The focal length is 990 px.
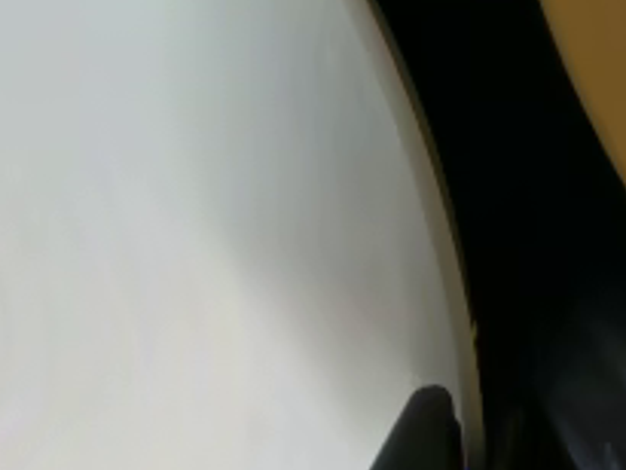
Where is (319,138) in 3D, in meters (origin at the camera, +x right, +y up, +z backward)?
(0.001, 0.011, -0.116)

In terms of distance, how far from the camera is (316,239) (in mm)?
119

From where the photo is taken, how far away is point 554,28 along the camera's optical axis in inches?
3.79

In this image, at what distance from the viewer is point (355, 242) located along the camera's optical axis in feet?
0.382

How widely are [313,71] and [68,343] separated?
52mm

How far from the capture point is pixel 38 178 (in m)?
0.135

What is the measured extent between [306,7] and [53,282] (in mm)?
52

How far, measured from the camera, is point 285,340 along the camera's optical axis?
12.4 centimetres

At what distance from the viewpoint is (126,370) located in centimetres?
13.6

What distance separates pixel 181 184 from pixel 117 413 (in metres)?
0.033

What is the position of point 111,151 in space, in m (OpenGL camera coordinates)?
(-0.025, 0.011, -0.129)

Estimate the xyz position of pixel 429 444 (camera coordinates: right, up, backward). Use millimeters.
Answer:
(10, -17, -82)

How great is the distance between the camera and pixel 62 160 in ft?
0.434

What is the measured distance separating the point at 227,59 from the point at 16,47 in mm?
30

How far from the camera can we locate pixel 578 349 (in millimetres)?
123

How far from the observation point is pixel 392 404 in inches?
4.62
